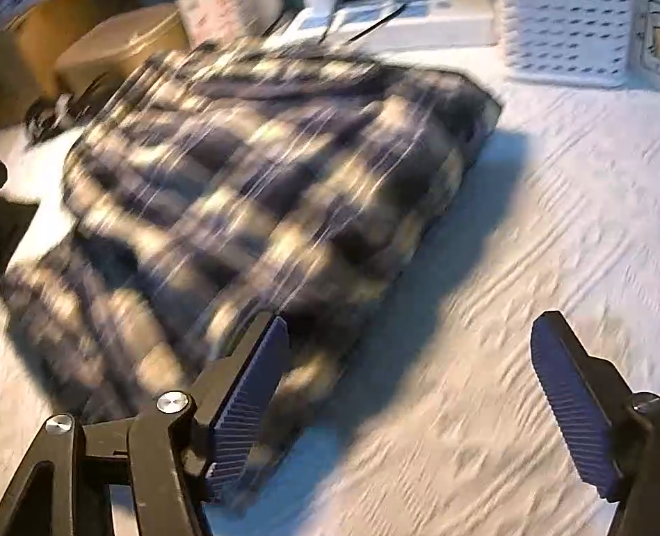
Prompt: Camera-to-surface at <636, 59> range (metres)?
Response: roughly 0.218 metres

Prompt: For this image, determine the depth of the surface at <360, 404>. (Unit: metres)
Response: roughly 0.166 metres

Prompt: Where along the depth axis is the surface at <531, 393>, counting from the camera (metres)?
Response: roughly 0.147 metres

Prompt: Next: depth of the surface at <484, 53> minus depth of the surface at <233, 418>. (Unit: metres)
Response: roughly 0.209 metres

